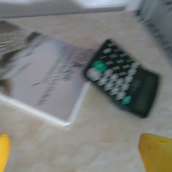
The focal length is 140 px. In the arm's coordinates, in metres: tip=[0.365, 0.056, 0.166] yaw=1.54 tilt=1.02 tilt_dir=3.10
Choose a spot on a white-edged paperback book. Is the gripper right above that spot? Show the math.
White-edged paperback book: pixel (31, 71)
Where the gripper would land: (71, 161)
Offset right in the image ≈ -0.079 m
Offset up in the image ≈ 0.148 m
Image right, in the arm's axes = (cos(yaw), sin(yaw)) = (cos(1.54), sin(1.54)) = (0.031, 1.000)
Image up, in the arm's axes = (-sin(yaw), cos(yaw)) = (-1.000, 0.031)
Move = offset right × image right + offset up × image up = -0.079 × (0.031, 1.000) + 0.148 × (-1.000, 0.031) = (-0.150, -0.074) m
Goal = tip + move = (0.365, 0.056) + (-0.150, -0.074) = (0.215, -0.018) m
Distance to move = √((-0.150)² + (-0.074)²) = 0.167 m
Lined up (within 0.02 m)? 0.167 ≥ 0.02, so no
